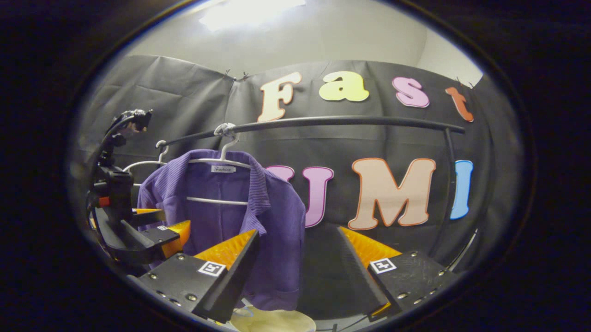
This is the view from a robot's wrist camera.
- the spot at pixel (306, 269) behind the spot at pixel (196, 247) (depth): 28.6 centimetres
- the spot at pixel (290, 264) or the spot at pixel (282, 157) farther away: the spot at pixel (282, 157)
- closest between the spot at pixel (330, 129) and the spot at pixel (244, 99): the spot at pixel (330, 129)
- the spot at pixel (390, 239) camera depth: 42.2 centimetres
